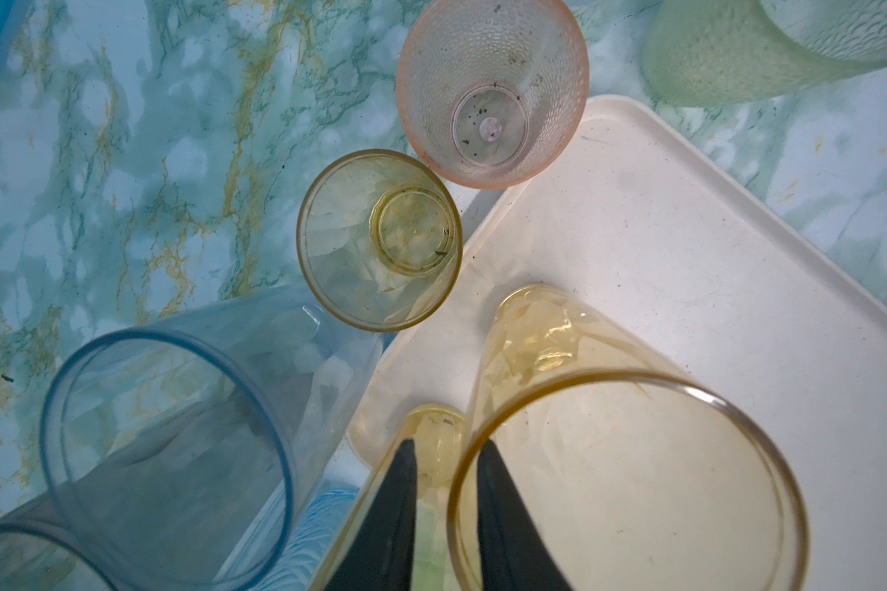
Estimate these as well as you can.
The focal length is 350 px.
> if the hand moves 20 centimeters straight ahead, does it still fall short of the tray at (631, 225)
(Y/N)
N.
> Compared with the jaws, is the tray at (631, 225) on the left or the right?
Right.
